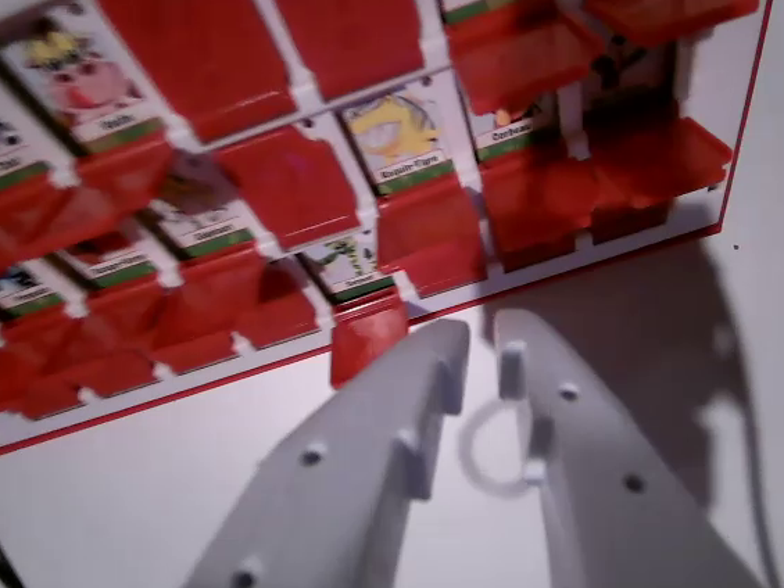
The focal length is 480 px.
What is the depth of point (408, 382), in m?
0.082
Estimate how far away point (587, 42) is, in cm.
9.3
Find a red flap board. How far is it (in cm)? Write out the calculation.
Pixel: (186, 17)
Edge pixels: (148, 71), (259, 16)
Span in pixels = √((259 - 148)² + (71 - 16)²) = 124 px
Physical span ≈ 2.6 cm
Depth = focal length × physical span / span in pixels = 480 × 2.6 / 124 = 10.1 cm
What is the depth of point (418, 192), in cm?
13.9
